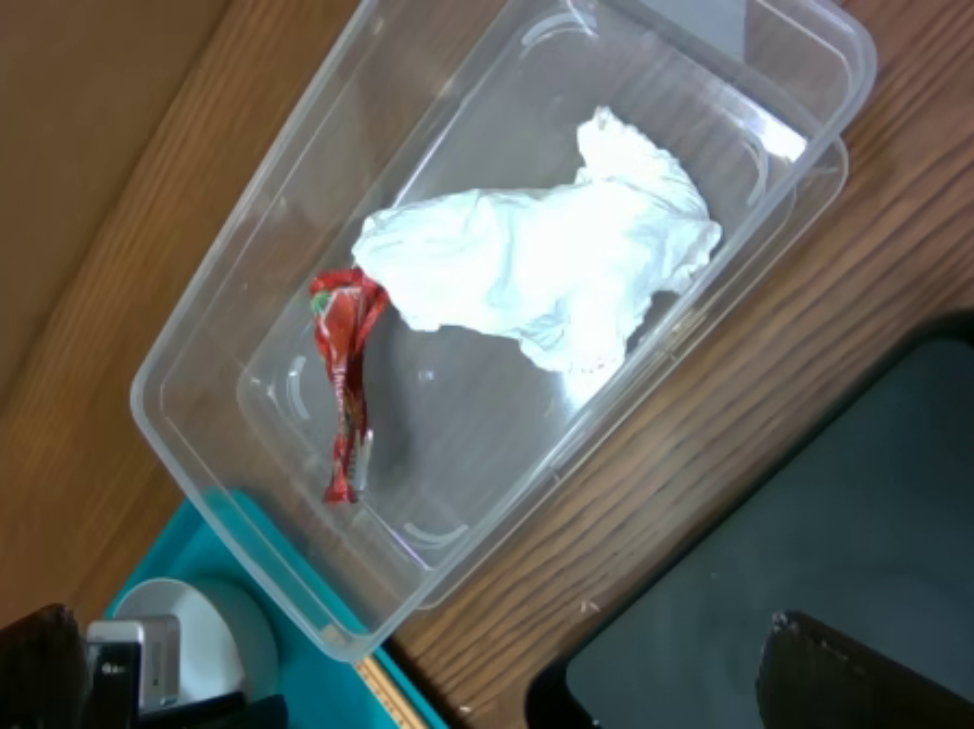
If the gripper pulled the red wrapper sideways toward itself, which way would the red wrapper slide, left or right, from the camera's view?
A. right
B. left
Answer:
A
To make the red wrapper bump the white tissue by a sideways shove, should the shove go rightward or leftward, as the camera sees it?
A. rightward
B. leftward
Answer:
A
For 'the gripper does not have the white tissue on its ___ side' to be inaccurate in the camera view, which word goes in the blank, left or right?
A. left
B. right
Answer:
B
